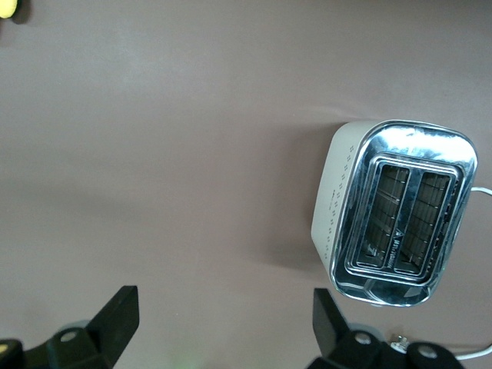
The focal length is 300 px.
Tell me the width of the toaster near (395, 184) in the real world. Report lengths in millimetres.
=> around 212mm
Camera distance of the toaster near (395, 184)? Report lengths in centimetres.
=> around 39.2cm
